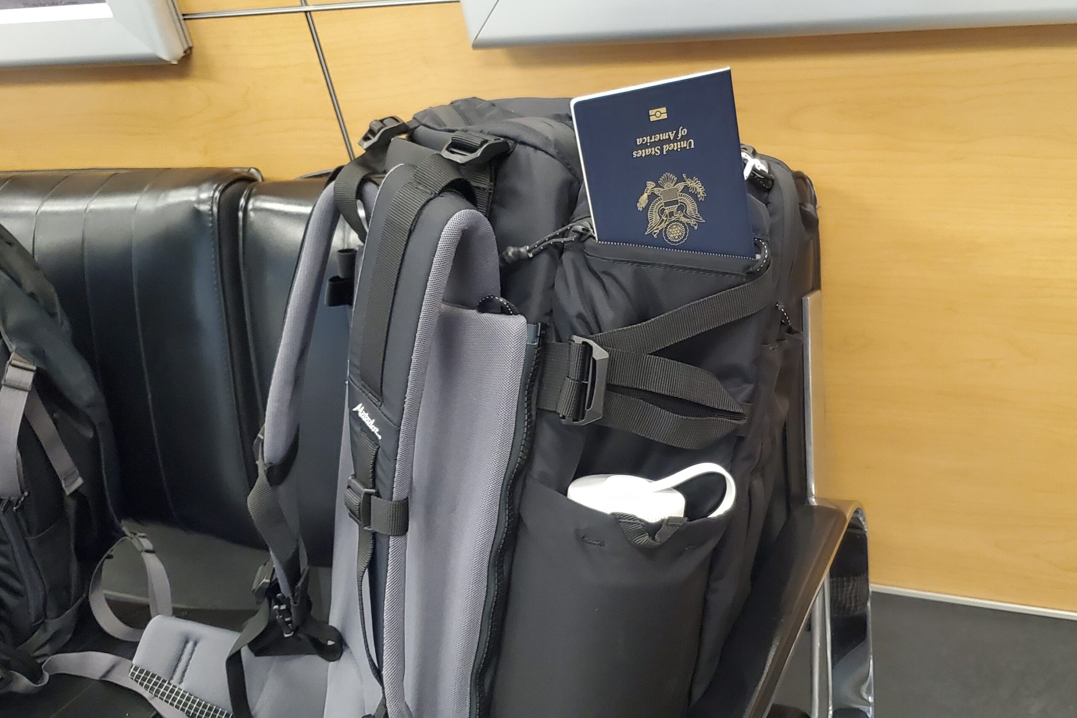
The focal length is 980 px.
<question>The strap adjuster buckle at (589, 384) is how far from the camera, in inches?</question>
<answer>about 20.3 inches</answer>
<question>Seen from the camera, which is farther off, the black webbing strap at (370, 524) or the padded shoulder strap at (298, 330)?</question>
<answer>the padded shoulder strap</answer>
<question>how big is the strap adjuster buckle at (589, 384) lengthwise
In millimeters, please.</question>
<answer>about 43 millimeters</answer>
